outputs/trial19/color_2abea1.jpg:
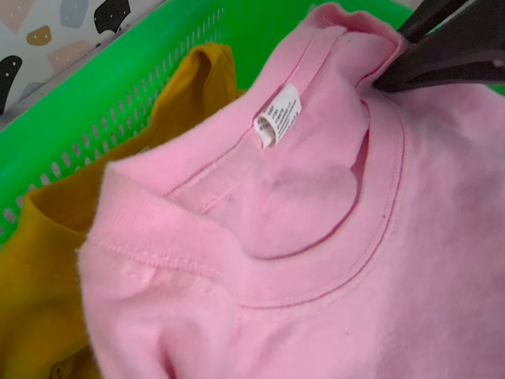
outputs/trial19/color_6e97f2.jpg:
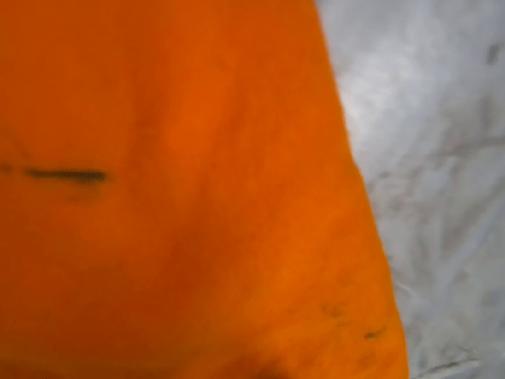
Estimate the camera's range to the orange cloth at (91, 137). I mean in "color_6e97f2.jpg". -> The depth is 5.5 cm.
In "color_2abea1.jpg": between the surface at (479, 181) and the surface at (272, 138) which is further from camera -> The surface at (479, 181) is more distant.
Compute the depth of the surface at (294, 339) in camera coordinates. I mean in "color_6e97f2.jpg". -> Roughly 9.1 cm from the viewpoint.
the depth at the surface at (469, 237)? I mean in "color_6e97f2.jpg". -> 10.3 cm or so.
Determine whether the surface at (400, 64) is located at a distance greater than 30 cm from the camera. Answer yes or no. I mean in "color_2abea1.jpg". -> no
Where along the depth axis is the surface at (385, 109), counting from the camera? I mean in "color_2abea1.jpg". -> Somewhere near 18.4 cm.
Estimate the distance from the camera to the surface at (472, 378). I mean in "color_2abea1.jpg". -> That's 12.9 cm.
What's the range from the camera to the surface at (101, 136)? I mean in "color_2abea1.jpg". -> About 16.5 cm from the camera.
